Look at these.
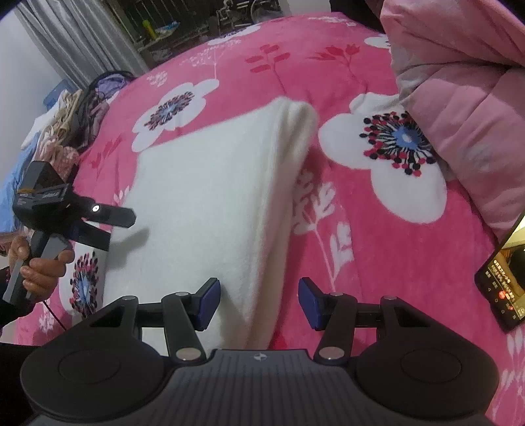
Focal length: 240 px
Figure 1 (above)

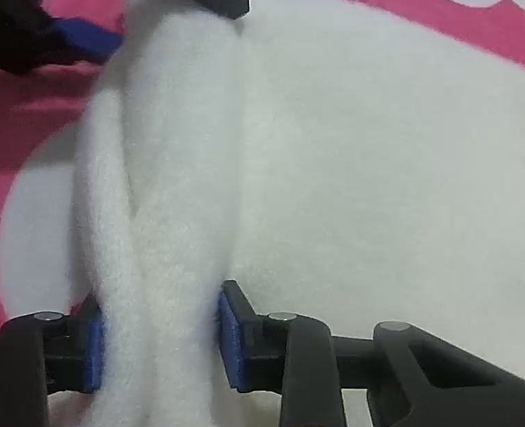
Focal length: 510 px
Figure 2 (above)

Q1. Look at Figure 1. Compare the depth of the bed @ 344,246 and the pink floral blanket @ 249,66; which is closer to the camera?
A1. the bed

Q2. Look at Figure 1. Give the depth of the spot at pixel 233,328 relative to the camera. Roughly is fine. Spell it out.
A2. fourteen centimetres

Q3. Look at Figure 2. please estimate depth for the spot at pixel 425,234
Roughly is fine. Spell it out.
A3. sixteen centimetres

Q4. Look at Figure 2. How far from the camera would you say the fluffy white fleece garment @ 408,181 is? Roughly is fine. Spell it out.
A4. seventeen centimetres

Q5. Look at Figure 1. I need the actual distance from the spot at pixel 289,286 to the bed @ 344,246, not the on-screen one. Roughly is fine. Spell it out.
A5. six centimetres

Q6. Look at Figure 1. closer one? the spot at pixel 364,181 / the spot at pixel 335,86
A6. the spot at pixel 364,181

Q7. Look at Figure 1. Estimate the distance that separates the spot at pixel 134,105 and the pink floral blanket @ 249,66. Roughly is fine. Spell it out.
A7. thirty-seven centimetres

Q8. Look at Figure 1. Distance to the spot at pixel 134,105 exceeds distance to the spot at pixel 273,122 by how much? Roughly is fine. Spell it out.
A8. forty centimetres

